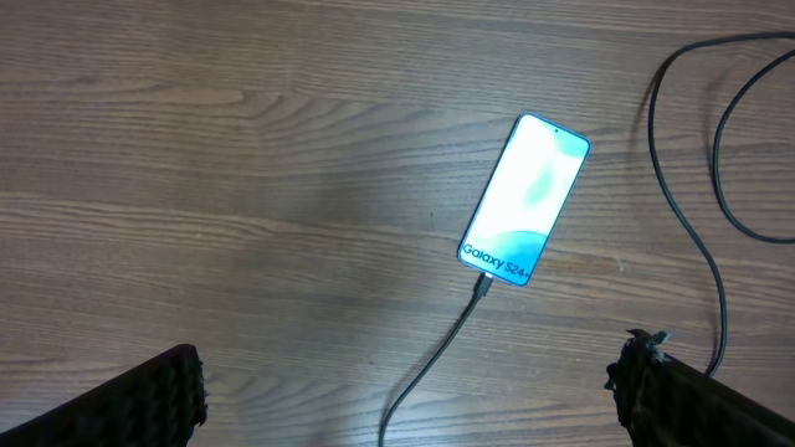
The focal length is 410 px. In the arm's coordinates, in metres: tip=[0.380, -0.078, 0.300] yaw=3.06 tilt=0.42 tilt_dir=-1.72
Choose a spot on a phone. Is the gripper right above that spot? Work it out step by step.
Phone: pixel (544, 153)
Spot straight below the gripper: (388, 248)
Offset right in the image ≈ 0.150 m
Offset up in the image ≈ 0.095 m
Image right, in the arm's axes = (cos(yaw), sin(yaw)) = (cos(3.06), sin(3.06)) = (-0.997, 0.082)
Image up, in the arm's axes = (-sin(yaw), cos(yaw)) = (-0.082, -0.997)
Move = offset right × image right + offset up × image up = 0.150 × (-0.997, 0.082) + 0.095 × (-0.082, -0.997) = (-0.157, -0.082) m
Goal = tip + move = (0.380, -0.078) + (-0.157, -0.082) = (0.223, -0.160) m
Length of the move = √((-0.157)² + (-0.082)²) = 0.177 m
Lined up (within 0.02 m)? 0.177 ≥ 0.02, so no
